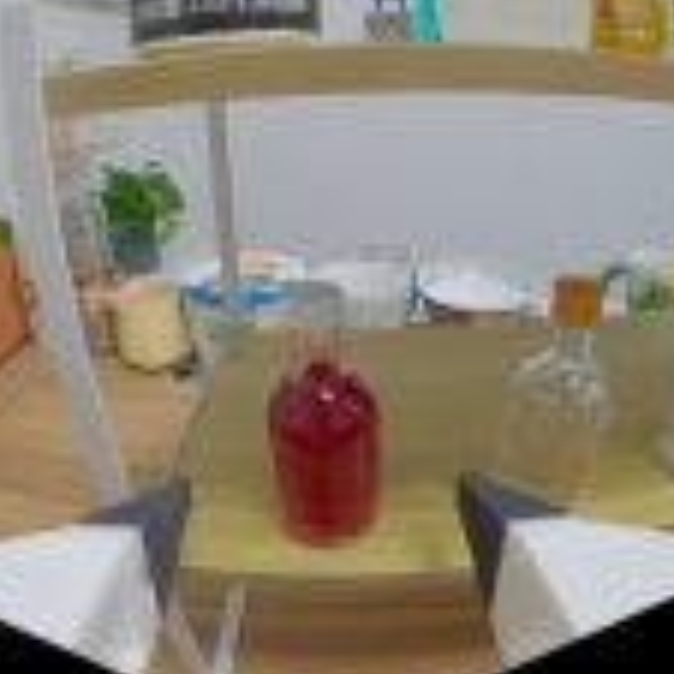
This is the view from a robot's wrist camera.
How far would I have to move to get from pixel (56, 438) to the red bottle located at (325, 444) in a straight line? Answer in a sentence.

From pixel (56, 438) to the red bottle located at (325, 444) it is 427 mm.

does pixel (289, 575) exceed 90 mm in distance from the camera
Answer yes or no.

Yes.

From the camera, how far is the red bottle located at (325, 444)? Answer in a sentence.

The red bottle located at (325, 444) lies at roughly 162 mm from the camera.

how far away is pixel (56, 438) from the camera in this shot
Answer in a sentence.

The range from the camera to pixel (56, 438) is 475 mm.

